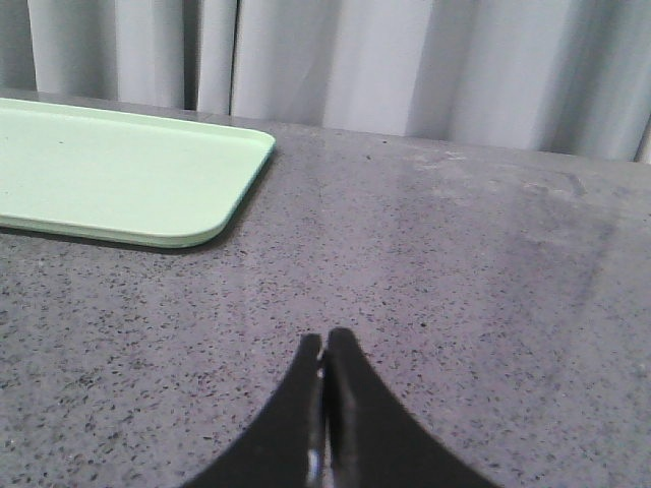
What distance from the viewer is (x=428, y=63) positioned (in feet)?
1.95

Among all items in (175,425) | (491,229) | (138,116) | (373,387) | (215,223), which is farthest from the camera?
(138,116)

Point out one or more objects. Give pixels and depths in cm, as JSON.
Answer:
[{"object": "light-green tray", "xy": [122, 173], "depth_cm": 42.3}, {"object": "speckled grey table", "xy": [458, 285], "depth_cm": 31.5}]

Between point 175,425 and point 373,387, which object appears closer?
point 373,387

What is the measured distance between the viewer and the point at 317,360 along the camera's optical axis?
0.10 m

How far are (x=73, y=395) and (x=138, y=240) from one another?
122 millimetres

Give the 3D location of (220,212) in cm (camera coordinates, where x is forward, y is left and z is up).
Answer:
(36.9, 7.5, 1.4)

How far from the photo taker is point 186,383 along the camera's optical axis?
21.7cm

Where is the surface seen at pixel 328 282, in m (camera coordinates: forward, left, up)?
(0.302, -0.003, -0.030)

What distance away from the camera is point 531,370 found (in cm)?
24.8

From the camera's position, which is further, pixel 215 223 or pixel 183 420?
pixel 215 223

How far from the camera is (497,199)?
0.46 meters

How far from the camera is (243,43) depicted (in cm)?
59.5

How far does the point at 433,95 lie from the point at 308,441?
23.22 inches

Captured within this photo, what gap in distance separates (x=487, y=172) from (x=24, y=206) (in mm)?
426

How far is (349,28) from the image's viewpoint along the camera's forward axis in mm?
582

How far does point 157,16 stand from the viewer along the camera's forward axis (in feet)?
1.97

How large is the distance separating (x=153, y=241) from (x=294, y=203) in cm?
13.0
